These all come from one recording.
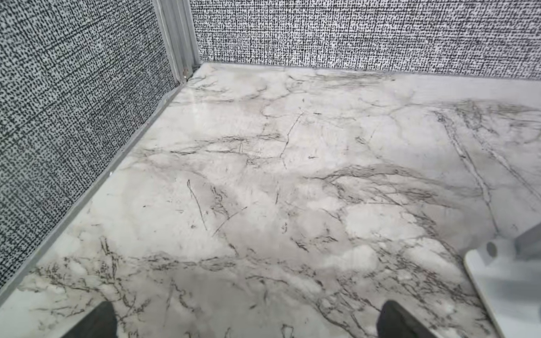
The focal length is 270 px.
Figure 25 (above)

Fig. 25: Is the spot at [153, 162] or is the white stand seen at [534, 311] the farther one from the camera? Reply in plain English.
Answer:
The spot at [153, 162] is deeper.
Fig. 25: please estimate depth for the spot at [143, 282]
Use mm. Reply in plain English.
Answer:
Roughly 193 millimeters.
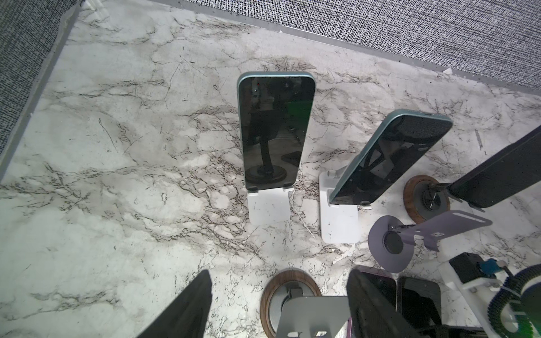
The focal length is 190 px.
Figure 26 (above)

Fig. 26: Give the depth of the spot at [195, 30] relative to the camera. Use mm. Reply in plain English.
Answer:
Around 357 millimeters.
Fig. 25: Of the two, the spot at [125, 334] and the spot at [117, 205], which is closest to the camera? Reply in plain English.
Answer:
The spot at [125, 334] is nearer the lens.
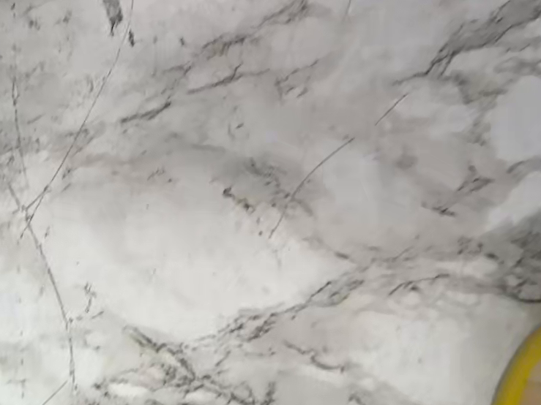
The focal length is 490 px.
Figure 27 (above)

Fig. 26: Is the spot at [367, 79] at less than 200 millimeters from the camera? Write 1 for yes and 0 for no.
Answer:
0
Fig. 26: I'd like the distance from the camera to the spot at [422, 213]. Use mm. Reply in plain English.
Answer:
Looks like 331 millimeters.
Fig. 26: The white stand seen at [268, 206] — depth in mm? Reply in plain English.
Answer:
The camera is 298 millimeters from the white stand seen at [268, 206].
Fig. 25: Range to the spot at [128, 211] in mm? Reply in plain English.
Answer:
I'd say 236 millimeters.
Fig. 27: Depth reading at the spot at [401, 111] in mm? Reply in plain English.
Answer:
Depth: 290 millimeters.
